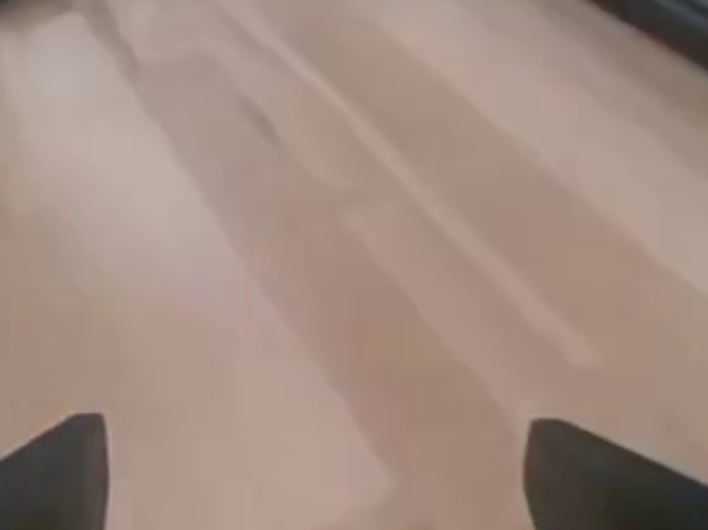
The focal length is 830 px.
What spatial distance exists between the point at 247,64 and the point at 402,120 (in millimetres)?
110

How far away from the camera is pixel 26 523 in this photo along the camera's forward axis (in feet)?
0.226

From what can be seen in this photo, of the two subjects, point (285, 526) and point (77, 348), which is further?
point (77, 348)

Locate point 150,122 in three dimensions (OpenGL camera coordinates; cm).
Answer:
(-11.7, 8.1, -46.9)

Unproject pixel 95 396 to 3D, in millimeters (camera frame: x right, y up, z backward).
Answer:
(-114, -58, -349)

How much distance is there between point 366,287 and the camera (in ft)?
1.226

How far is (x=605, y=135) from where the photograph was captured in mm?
420

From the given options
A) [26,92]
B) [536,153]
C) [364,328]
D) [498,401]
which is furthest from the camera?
[26,92]

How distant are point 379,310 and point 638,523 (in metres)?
0.277

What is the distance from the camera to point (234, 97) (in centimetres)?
47.5

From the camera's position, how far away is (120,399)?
1.137 ft

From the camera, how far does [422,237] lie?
39.0cm

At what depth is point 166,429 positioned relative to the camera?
13.15 inches

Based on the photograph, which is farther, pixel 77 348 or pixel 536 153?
pixel 536 153

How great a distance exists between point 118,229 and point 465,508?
227 millimetres

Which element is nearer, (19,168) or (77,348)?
(77,348)

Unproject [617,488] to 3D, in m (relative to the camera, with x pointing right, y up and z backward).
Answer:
(0.028, -0.024, -0.091)

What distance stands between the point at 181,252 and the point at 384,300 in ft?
0.343

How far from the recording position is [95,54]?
52.8 cm

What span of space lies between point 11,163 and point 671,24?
0.362m

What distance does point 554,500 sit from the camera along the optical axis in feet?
0.348

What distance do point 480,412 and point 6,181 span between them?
29.6 cm

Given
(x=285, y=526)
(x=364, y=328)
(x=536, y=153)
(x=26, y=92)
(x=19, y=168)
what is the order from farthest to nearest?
(x=26, y=92), (x=19, y=168), (x=536, y=153), (x=364, y=328), (x=285, y=526)
